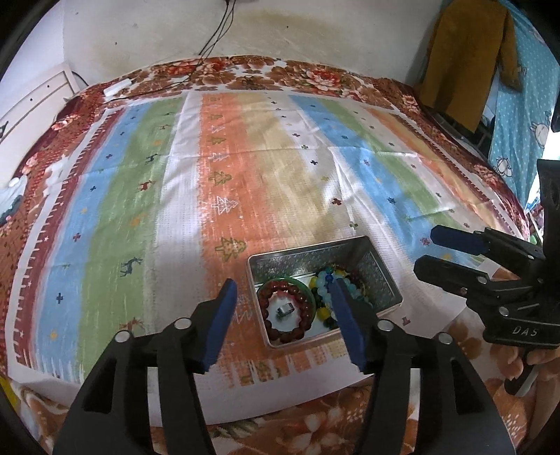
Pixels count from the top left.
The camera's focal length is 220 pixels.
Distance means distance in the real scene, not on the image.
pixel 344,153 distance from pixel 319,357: 43.1 cm
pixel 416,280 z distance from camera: 28.1 cm
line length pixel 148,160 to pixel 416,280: 54.0 cm
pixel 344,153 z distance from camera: 47.3 cm
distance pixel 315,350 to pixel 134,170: 43.7 cm
